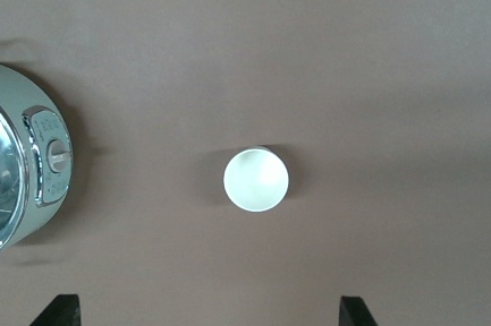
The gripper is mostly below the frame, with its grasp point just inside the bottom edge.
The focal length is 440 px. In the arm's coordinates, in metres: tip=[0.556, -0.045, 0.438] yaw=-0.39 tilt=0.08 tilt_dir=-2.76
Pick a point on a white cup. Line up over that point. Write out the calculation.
White cup: at (254, 177)
Where the gripper would land: (248, 156)
Offset right in the image ~ 0.007 m
Offset up in the image ~ -0.026 m
Image right, in the arm's axes = (cos(yaw), sin(yaw)) = (cos(-0.39), sin(-0.39)) = (0.925, -0.380)
Image up, in the arm's axes = (-sin(yaw), cos(yaw)) = (0.380, 0.925)
Move = offset right * image right + offset up * image up = 0.007 * (0.925, -0.380) + (-0.026) * (0.380, 0.925) = (-0.003, -0.027) m
Target = tip + move = (0.556, -0.045) + (-0.003, -0.027) = (0.553, -0.072) m
Distance to move = sqrt((-0.003)**2 + (-0.027)**2) = 0.027 m
Lined up to begin with (within 0.02 m)? 0.027 >= 0.02, so no
